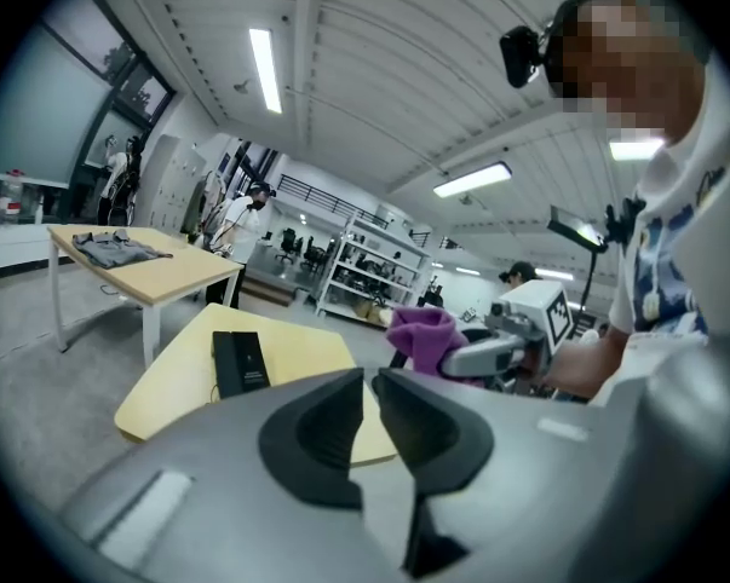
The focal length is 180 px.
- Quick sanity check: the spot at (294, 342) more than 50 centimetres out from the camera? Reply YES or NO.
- YES.
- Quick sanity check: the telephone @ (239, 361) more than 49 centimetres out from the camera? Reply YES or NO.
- NO.
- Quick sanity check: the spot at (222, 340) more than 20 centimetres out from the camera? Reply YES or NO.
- YES.
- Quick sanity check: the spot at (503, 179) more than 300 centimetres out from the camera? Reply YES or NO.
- NO.
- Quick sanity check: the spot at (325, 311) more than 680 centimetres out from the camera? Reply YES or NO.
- NO.
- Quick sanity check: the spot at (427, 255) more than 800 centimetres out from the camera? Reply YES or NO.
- NO.
